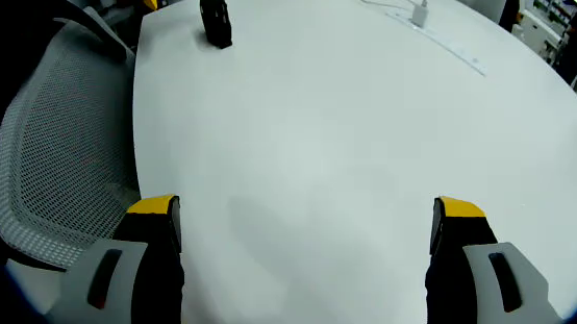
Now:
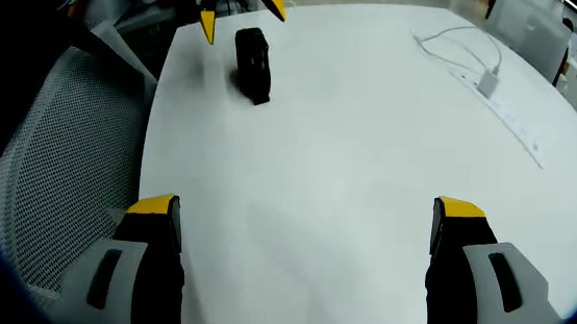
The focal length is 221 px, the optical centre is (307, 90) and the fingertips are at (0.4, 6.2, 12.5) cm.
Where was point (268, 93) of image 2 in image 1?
[231, 39]
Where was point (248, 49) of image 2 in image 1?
[211, 8]
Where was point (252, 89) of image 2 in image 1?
[218, 39]
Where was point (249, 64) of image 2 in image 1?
[214, 17]
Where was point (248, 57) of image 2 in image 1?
[213, 12]
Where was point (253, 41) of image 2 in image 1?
[215, 2]
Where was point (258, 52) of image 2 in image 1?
[220, 8]
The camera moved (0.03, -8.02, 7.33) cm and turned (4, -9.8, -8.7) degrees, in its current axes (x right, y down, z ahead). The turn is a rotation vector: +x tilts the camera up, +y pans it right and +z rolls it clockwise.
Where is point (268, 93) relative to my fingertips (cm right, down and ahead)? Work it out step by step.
Match in image 1: (231, 39)
Lens distortion: too large to triangulate
Estimated depth ≈ 31.2 cm
Right of the camera = (x − centre x) × depth / focal length = (268 − 307) × 31.2 / 221 = -5.5 cm
Down from the camera = (y − centre y) × depth / focal length = (93 − 90) × 31.2 / 221 = 0.4 cm
Offset = (right, down, depth) − fingertips = (-5.5, 0.4, 31.2) − (0.4, 6.2, 12.5) = (-5.9, -5.8, 18.7) cm
Between the fingers? no
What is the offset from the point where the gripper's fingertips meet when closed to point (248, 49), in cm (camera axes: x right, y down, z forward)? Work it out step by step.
Match in image 1: (211, 8)
Lens distortion: too large to triangulate
Estimated depth ≈ 30.2 cm
Right of the camera ≈ -8.3 cm
Down from the camera ≈ -5.9 cm
Offset = (right, down, depth) − fingertips = (-8.3, -5.9, 30.2) − (0.4, 6.2, 12.5) = (-8.7, -12.1, 17.7) cm
Between the fingers? no
